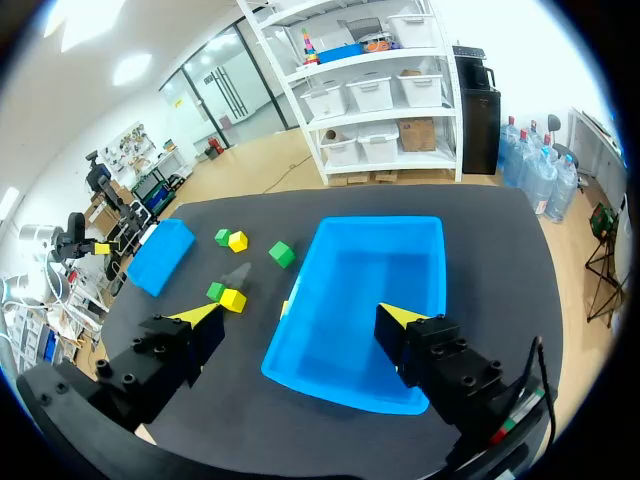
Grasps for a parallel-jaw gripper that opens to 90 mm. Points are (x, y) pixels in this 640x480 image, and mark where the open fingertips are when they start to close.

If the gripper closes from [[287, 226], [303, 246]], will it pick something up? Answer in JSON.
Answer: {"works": false, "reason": "misses"}

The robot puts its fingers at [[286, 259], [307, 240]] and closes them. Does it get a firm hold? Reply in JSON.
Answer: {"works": false, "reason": "finger_hits_object"}

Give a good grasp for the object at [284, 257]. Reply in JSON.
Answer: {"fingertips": [[273, 267], [294, 247]]}

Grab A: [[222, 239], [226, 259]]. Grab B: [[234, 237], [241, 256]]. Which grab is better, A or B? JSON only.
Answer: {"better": "B", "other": "misses"}

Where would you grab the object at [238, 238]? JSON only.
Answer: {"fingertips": [[231, 259], [252, 231]]}

